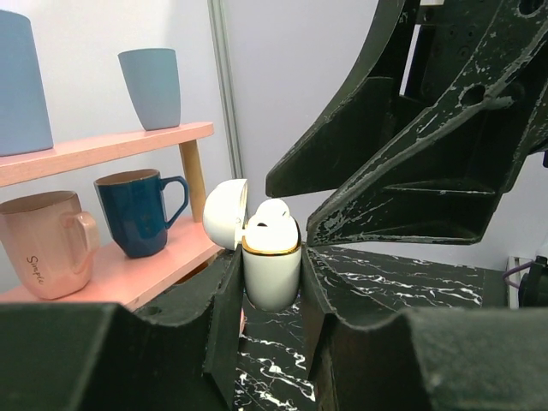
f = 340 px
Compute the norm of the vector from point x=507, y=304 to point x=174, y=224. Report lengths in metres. 0.612 m.
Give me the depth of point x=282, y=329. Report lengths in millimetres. 587 mm.
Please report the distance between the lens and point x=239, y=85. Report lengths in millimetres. 959 mm.
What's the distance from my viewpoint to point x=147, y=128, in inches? 19.0 in.
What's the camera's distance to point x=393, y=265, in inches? 29.6 in.
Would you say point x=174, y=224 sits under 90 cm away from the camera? Yes.
